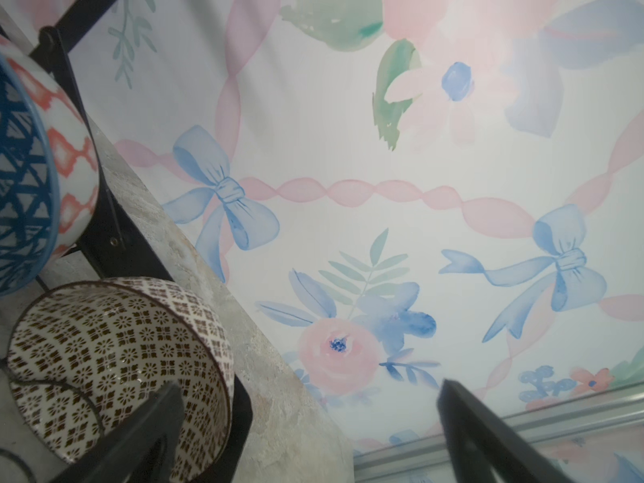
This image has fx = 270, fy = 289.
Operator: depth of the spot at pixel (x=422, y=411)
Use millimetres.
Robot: 452 millimetres
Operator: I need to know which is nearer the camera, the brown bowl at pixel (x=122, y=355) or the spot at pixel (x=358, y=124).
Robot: the brown bowl at pixel (x=122, y=355)
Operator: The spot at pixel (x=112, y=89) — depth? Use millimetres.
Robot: 262 millimetres
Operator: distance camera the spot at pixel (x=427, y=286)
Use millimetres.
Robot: 355 millimetres
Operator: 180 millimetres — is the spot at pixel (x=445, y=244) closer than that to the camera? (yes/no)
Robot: no
